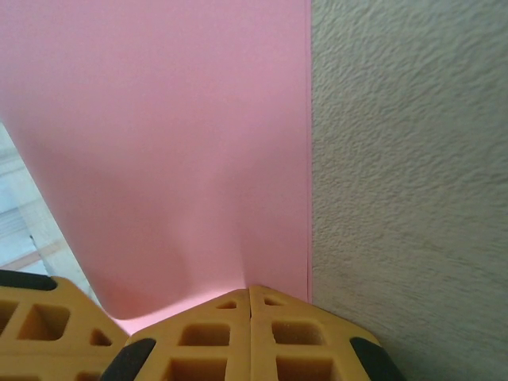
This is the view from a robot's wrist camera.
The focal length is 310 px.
Check the distance from my fingertips to the pink paper at [155, 117]. No need to be exact. 6 centimeters
